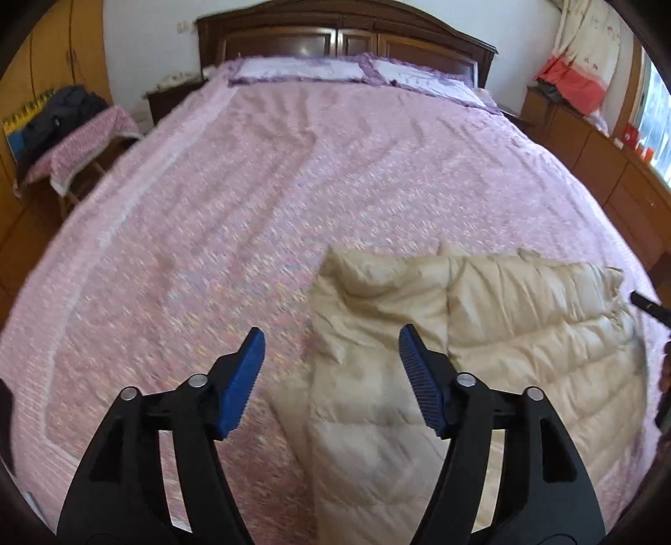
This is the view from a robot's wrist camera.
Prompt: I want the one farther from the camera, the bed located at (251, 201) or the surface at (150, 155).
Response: the surface at (150, 155)

